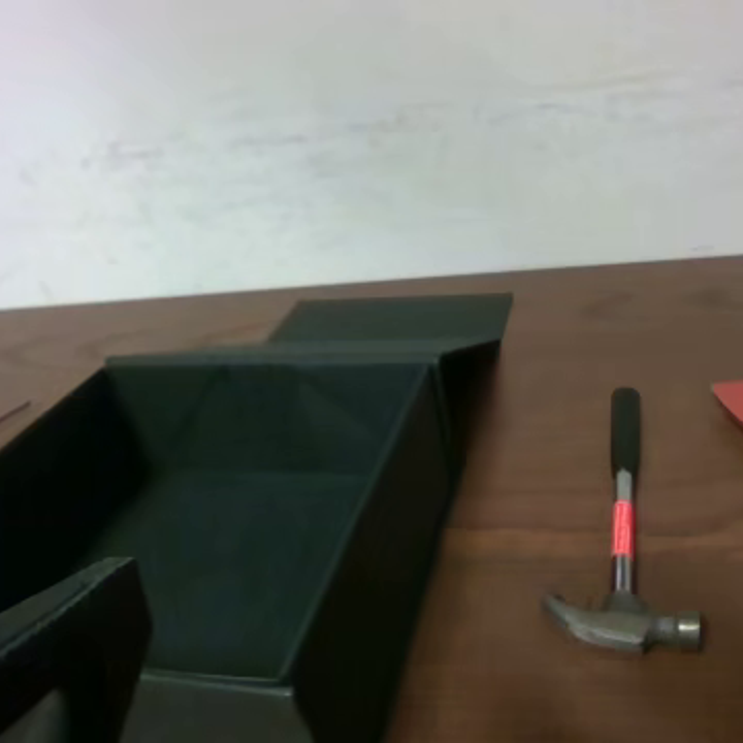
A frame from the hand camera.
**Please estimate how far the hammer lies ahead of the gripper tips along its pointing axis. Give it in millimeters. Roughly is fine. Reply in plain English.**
Ignoring sideways offset, the hammer is ahead of the fingertips along the gripper's pointing direction by 130 millimetres.

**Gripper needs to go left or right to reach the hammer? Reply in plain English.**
Relative to my fingers, the hammer is on my right.

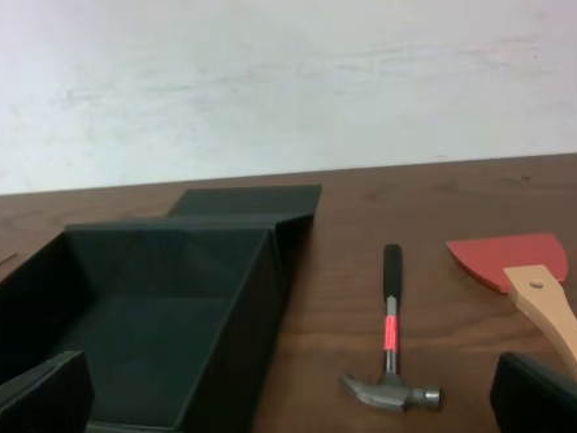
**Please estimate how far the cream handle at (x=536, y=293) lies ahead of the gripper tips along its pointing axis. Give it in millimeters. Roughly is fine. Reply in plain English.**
Ignoring sideways offset, the cream handle is ahead of the fingertips along the gripper's pointing direction by 203 millimetres.

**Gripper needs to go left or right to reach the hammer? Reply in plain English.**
Relative to my fingers, the hammer is on my right.

